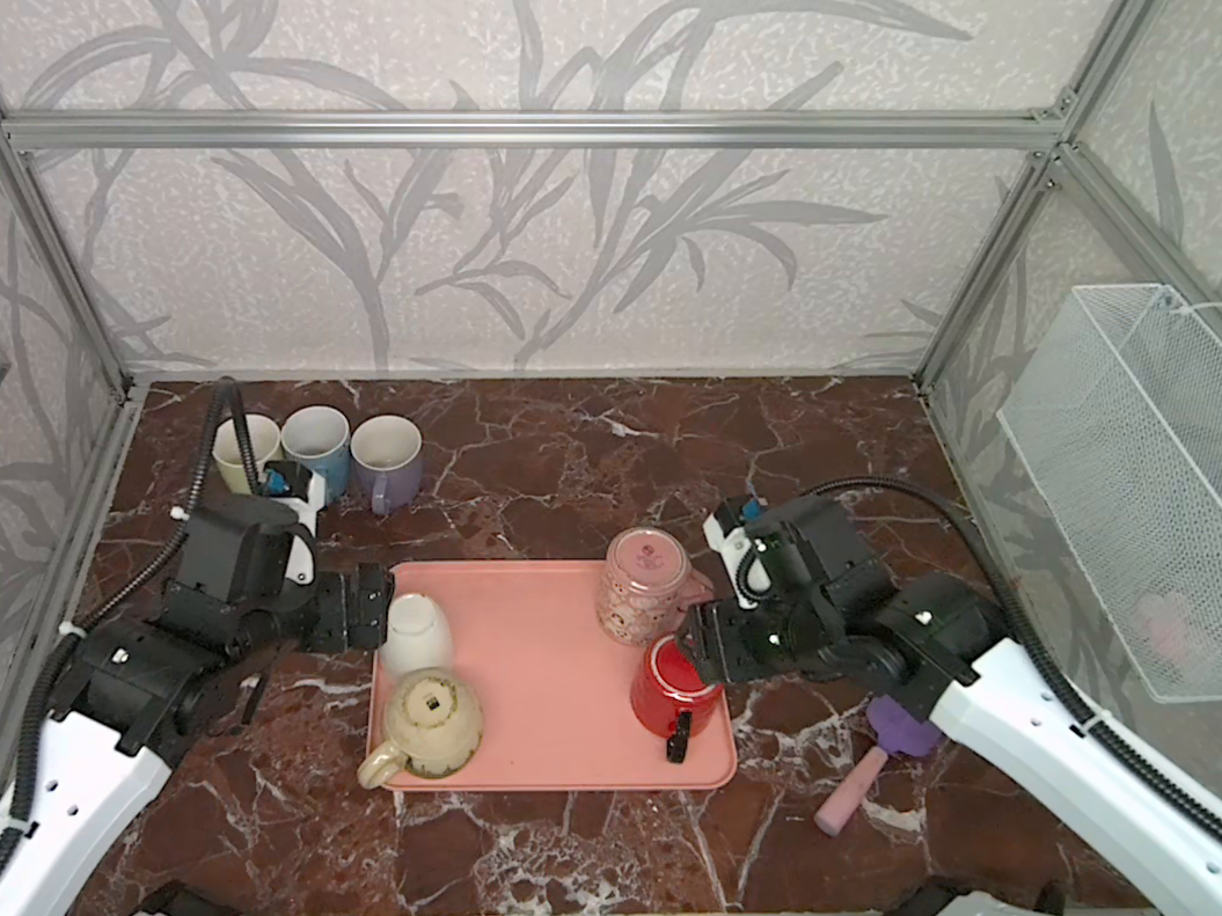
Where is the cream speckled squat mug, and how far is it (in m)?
(434, 723), 0.816 m
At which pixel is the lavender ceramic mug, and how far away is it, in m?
(389, 449), 1.081 m
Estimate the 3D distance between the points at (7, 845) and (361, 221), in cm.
82.5
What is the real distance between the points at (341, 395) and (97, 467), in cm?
35.3
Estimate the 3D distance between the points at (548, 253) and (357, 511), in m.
0.42
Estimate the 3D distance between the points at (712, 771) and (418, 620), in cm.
34.1
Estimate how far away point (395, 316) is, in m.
1.21
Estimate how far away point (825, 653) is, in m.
0.56
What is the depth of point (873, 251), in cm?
113.3
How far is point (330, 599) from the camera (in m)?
0.65
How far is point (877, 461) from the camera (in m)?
1.15
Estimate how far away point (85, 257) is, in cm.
111.4
